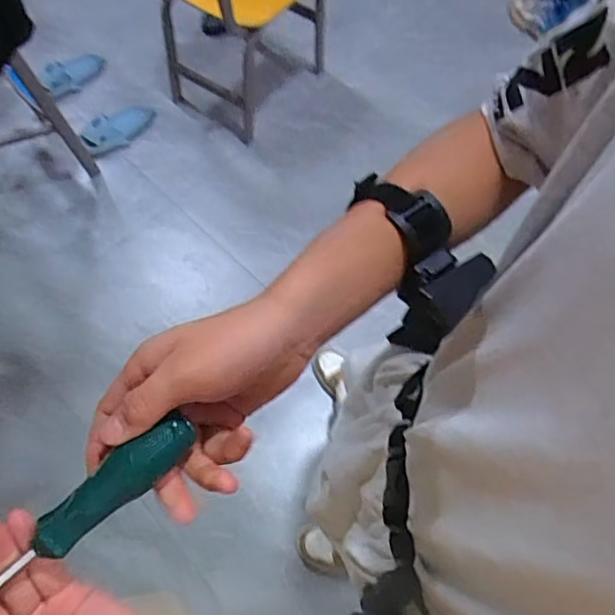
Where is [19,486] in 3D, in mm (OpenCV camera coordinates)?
(-643, 398, 1205)

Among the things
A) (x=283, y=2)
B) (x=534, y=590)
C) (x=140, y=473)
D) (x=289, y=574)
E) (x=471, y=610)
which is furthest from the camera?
(x=283, y=2)

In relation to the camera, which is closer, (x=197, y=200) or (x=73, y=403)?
(x=73, y=403)

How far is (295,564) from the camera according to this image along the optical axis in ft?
4.161

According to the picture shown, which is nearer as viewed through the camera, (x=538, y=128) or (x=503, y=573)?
(x=503, y=573)

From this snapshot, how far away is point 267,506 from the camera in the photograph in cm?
131.8

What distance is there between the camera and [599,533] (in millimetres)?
226

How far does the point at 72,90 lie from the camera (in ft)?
5.602

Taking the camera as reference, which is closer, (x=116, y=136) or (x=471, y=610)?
(x=471, y=610)

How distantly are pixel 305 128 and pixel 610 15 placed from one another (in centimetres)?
150.6

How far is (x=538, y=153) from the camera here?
0.367 metres

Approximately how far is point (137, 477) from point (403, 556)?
0.261 m

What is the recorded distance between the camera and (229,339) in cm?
29.7

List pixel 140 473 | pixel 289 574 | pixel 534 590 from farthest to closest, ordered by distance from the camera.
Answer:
pixel 289 574 > pixel 140 473 > pixel 534 590

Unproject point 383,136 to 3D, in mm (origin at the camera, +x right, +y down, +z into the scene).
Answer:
(237, -553, 1795)

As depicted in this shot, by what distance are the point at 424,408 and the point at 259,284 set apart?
1.154 m

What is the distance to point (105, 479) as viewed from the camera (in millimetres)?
296

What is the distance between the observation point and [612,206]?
9.98 inches

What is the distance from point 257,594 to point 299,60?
1.490m

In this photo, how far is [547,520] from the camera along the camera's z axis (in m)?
0.262

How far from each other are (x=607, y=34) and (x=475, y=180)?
0.125 m

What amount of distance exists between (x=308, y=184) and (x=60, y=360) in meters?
0.873

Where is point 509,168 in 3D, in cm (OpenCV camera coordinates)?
(13.3, -9.4, 38.4)
